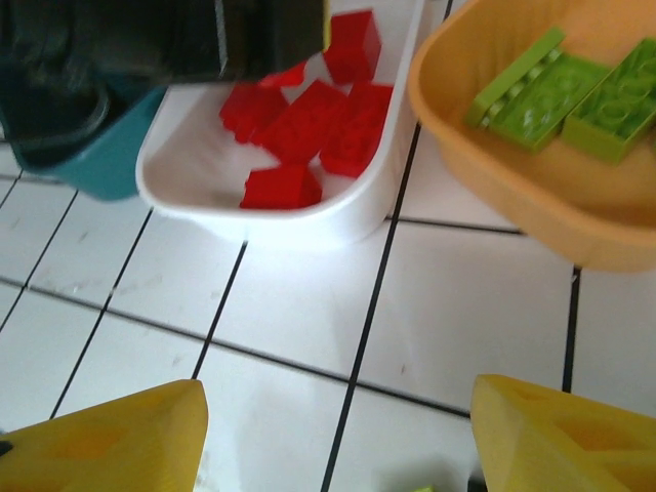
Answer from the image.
Prompt: If you covered the half of the photo that does show the part of the white tub @ x=192, y=166, which half would stay visible, left or right?
Response: right

Prompt: Would a gripper nudging the white tub @ x=192, y=166 straight to the image's vertical midline push it right or left?
Response: right

